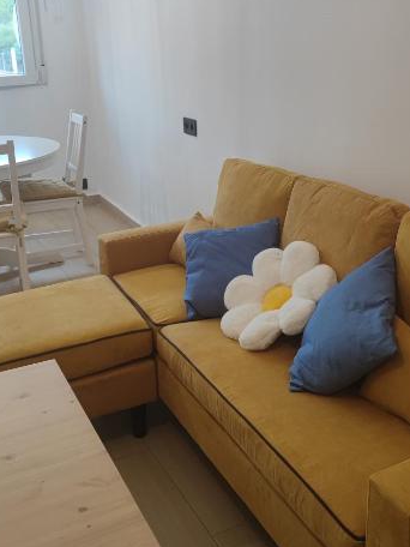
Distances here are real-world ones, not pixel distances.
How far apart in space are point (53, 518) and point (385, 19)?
69.1 inches

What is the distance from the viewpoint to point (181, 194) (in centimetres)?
391

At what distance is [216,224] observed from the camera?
2.71 metres

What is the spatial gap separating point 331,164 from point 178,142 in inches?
60.2

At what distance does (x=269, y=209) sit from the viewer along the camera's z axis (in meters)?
2.47

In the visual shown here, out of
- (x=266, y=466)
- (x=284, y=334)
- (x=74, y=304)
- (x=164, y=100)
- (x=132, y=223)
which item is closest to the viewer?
(x=266, y=466)

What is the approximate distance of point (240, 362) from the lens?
6.57 feet

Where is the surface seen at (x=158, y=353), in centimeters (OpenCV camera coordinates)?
(-16, 28, 233)

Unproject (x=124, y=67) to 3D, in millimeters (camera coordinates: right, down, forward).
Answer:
(-572, -1453, 4478)

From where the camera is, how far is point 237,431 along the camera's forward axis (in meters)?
1.78

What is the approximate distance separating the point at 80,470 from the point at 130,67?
134 inches

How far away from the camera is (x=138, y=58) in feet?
13.7

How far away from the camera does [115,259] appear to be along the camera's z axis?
2.78 meters

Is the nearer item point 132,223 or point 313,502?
point 313,502

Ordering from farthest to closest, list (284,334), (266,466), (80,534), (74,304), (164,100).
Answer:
1. (164,100)
2. (74,304)
3. (284,334)
4. (266,466)
5. (80,534)

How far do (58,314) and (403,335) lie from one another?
49.4 inches

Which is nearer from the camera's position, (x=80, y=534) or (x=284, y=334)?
(x=80, y=534)

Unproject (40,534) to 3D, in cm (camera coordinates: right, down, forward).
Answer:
(-33, 51, 133)

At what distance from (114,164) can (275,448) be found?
3.79 meters

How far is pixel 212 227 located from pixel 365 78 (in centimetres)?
88

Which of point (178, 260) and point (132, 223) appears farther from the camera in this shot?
point (132, 223)

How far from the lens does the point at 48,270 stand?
13.1 ft

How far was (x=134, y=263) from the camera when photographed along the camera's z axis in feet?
9.25
